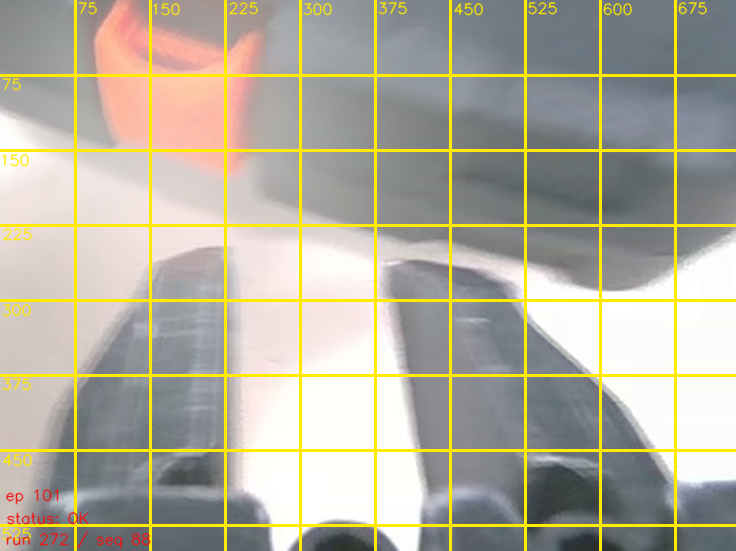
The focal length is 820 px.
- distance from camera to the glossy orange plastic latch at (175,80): 13 cm
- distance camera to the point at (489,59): 13 cm
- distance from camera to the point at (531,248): 16 cm
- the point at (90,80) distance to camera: 15 cm
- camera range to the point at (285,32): 13 cm
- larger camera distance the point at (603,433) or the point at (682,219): the point at (682,219)
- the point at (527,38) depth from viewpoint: 14 cm
